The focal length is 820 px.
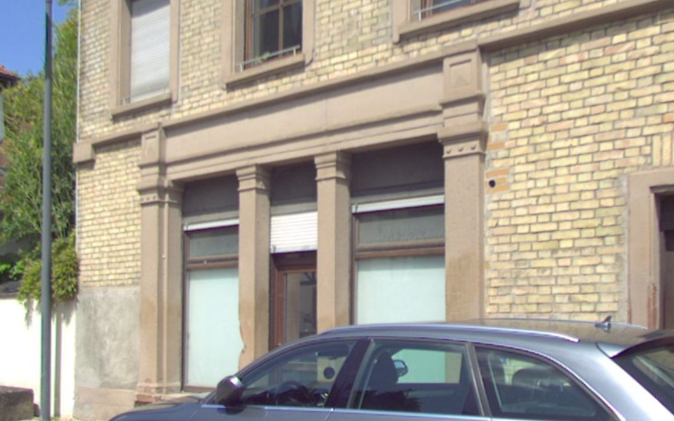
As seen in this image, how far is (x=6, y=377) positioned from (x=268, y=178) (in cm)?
585

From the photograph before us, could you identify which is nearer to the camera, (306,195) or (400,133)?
(400,133)

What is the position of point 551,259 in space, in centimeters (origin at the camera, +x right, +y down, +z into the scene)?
(183, 42, 706)

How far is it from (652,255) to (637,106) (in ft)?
3.78

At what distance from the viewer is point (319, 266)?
28.6ft

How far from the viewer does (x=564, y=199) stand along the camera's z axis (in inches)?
277

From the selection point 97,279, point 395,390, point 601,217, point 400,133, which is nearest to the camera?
point 395,390

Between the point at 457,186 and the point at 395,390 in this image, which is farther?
the point at 457,186

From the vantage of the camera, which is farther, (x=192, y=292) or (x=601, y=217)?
(x=192, y=292)

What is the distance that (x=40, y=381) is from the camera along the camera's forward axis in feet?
36.7

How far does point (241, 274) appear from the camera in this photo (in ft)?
32.8

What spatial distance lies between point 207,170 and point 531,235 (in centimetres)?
439

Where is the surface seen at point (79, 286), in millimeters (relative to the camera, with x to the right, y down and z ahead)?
(-3700, 1057, 11522)

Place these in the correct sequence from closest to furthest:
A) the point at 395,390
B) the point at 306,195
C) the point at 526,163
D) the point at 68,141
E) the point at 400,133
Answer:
the point at 395,390 < the point at 526,163 < the point at 400,133 < the point at 306,195 < the point at 68,141

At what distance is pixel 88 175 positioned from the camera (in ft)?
38.1

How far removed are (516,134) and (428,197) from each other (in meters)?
1.17

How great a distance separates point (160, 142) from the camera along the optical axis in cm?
1062

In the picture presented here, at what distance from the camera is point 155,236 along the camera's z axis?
34.2 ft

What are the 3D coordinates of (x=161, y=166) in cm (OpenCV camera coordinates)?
(-226, -55, 1052)

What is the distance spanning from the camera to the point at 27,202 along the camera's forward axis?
13993 millimetres

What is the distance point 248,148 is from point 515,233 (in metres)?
3.57

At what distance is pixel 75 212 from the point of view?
13.6 meters

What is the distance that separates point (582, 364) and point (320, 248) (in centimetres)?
529
